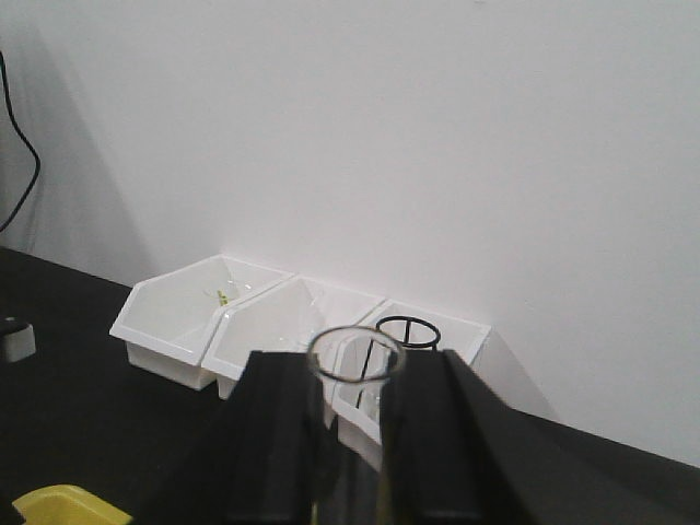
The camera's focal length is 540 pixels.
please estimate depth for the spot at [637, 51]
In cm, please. 62.1
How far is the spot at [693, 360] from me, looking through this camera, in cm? 66.0
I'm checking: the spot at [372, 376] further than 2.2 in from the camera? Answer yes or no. Yes
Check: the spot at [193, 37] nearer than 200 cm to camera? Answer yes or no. Yes
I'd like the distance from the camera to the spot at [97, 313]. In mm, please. 947
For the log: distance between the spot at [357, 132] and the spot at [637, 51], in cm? 36.3
